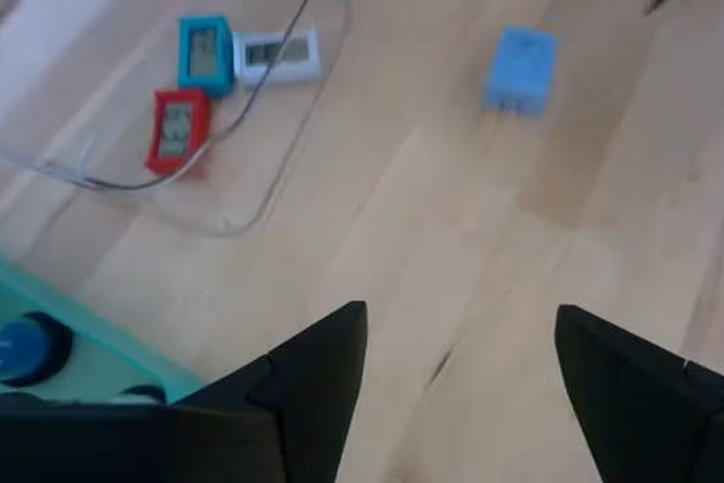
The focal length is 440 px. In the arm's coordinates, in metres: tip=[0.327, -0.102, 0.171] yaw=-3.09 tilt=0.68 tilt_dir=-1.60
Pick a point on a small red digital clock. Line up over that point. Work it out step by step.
Small red digital clock: at (181, 125)
Going straight down, the gripper lands at: (418, 366)
Gap right in the image: about -0.171 m
Gap up in the image: about 0.166 m
Image right, in the arm's axes = (cos(yaw), sin(yaw)) = (cos(-3.09), sin(-3.09)) = (-0.999, -0.052)
Image up, in the arm's axes = (-sin(yaw), cos(yaw)) = (0.052, -0.999)
Move = gap right * image right + gap up * image up = -0.171 * (-0.999, -0.052) + 0.166 * (0.052, -0.999) = (0.179, -0.157) m
Target = tip + move = (0.327, -0.102) + (0.179, -0.157) = (0.506, -0.259) m
Length of the move = sqrt(0.179^2 + (-0.157)^2) = 0.238 m
Lined up to begin with (within 0.02 m)? 0.238 >= 0.02, so no
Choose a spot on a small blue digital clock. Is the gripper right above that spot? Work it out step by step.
Small blue digital clock: at (205, 71)
Going straight down, the gripper lands at: (418, 366)
Gap right in the image: about -0.160 m
Gap up in the image: about 0.212 m
Image right, in the arm's axes = (cos(yaw), sin(yaw)) = (cos(-3.09), sin(-3.09)) = (-0.999, -0.052)
Image up, in the arm's axes = (-sin(yaw), cos(yaw)) = (0.052, -0.999)
Move = gap right * image right + gap up * image up = -0.160 * (-0.999, -0.052) + 0.212 * (0.052, -0.999) = (0.171, -0.203) m
Target = tip + move = (0.327, -0.102) + (0.171, -0.203) = (0.498, -0.305) m
Length of the move = sqrt(0.171^2 + (-0.203)^2) = 0.265 m
Lined up (within 0.02 m)? 0.265 >= 0.02, so no
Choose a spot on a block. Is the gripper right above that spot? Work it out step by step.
Block: at (524, 55)
Going straight down, the gripper lands at: (418, 366)
Gap right in the image: about 0.079 m
Gap up in the image: about 0.222 m
Image right, in the arm's axes = (cos(yaw), sin(yaw)) = (cos(-3.09), sin(-3.09)) = (-0.999, -0.052)
Image up, in the arm's axes = (-sin(yaw), cos(yaw)) = (0.052, -0.999)
Move = gap right * image right + gap up * image up = 0.079 * (-0.999, -0.052) + 0.222 * (0.052, -0.999) = (-0.067, -0.226) m
Target = tip + move = (0.327, -0.102) + (-0.067, -0.226) = (0.260, -0.328) m
Length of the move = sqrt((-0.067)^2 + (-0.226)^2) = 0.236 m
Lined up (within 0.02 m)? 0.236 >= 0.02, so no
